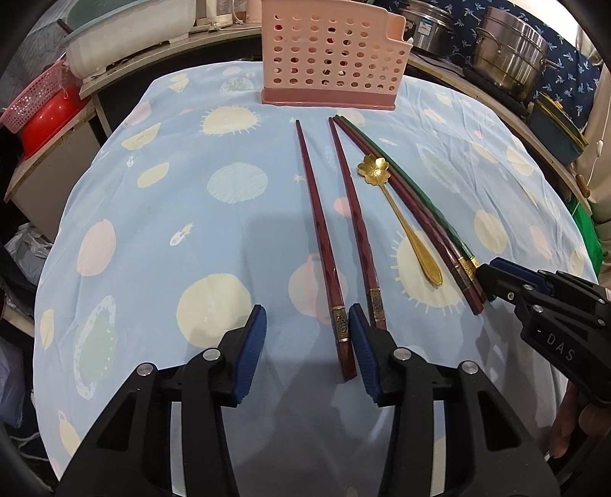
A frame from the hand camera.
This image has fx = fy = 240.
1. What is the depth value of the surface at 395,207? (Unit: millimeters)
173
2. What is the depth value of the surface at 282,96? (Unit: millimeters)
243
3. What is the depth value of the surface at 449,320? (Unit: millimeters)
128
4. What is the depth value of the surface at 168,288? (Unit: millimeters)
125
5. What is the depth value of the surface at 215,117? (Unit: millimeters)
220
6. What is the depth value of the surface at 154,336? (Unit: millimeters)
108
